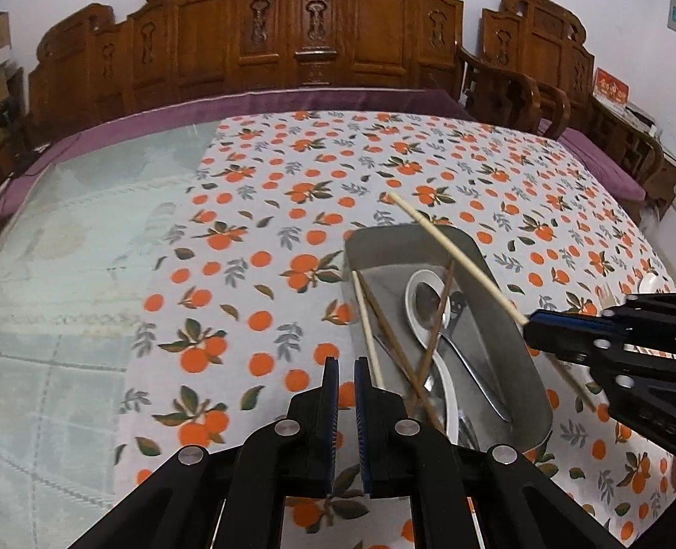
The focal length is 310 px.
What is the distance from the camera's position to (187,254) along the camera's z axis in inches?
12.59

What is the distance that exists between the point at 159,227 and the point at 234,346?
0.214 metres

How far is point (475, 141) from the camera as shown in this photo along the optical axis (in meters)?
0.549

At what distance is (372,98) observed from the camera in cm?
98.1

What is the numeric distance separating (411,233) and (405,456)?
23.6cm

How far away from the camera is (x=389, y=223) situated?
36.1 cm

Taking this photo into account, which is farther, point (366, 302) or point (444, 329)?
point (366, 302)

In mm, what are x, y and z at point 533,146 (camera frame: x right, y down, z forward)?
(454, -308, 586)

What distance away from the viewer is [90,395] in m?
0.212

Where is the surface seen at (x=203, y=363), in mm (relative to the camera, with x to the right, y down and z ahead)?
(-115, 74, 240)

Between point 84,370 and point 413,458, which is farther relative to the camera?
point 84,370

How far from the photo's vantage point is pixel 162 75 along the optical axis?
954mm

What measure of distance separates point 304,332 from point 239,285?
0.084m

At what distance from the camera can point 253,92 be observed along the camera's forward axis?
101.7cm

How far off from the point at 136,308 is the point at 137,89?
1.264 m

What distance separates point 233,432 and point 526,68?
1650 millimetres

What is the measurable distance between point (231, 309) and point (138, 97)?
131.4 cm

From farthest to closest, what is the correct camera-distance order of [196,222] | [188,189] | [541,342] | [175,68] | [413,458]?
1. [175,68]
2. [188,189]
3. [196,222]
4. [541,342]
5. [413,458]

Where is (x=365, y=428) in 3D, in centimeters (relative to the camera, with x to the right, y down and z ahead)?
(0.8, 4.3, 8.0)

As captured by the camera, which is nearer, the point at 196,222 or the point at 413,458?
the point at 413,458

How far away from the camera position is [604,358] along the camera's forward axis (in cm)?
10.0

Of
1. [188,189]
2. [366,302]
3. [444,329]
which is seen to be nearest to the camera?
[444,329]

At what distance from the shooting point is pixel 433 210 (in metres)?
0.383
